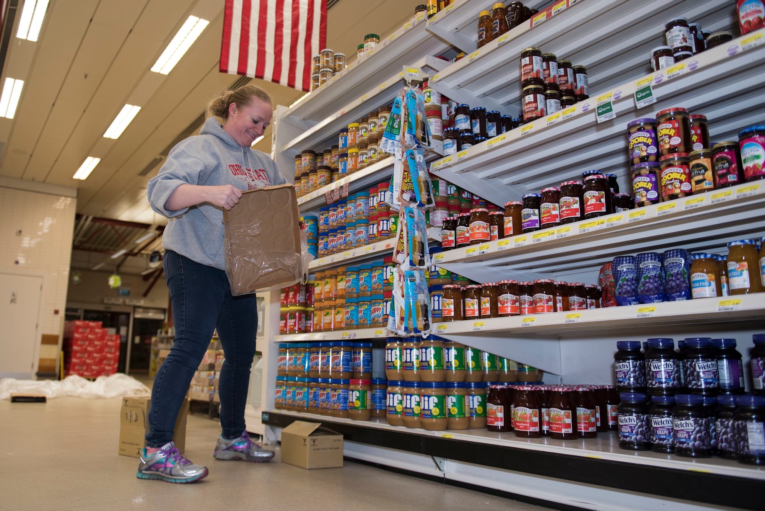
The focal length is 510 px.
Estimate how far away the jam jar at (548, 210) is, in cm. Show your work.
Edges: (549, 187), (550, 227)
Physical span ≈ 16.9 cm
Apparent span = √((550 - 549)² + (227 - 187)²) = 40 px
Depth = focal length × physical span / apparent span = 510 × 16.9 / 40 = 215.5 cm
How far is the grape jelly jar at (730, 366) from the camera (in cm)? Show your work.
Edges: (724, 338), (734, 394)
Physical span ≈ 19.4 cm
Apparent span = √((734 - 724)² + (394 - 338)²) = 57 px
Depth = focal length × physical span / apparent span = 510 × 19.4 / 57 = 173.6 cm
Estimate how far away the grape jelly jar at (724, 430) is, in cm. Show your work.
Edges: (725, 394), (726, 458)
Physical span ≈ 19.9 cm
Apparent span = √((726 - 725)² + (458 - 394)²) = 64 px
Depth = focal length × physical span / apparent span = 510 × 19.9 / 64 = 158.6 cm
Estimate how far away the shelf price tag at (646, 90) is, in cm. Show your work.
Edges: (645, 77), (645, 106)
Physical span ≈ 10.3 cm
Apparent span = 106 - 77 = 29 px
Depth = focal length × physical span / apparent span = 510 × 10.3 / 29 = 181.1 cm
